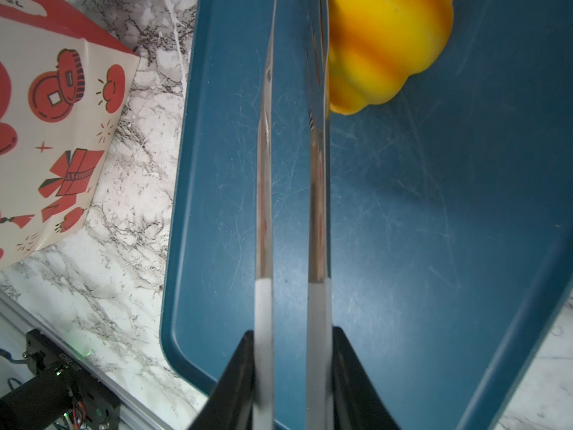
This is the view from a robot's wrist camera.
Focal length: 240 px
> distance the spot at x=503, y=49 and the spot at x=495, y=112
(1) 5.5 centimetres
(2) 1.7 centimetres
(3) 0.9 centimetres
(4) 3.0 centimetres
(4) 3.0 centimetres
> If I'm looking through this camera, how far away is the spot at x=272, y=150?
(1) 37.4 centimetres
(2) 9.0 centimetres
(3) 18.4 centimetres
(3) 18.4 centimetres
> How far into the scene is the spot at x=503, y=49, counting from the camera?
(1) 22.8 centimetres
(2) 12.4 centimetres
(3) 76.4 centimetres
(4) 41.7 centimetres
(2) 12.4 centimetres
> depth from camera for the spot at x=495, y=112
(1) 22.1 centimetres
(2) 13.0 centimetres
(2) 13.0 centimetres
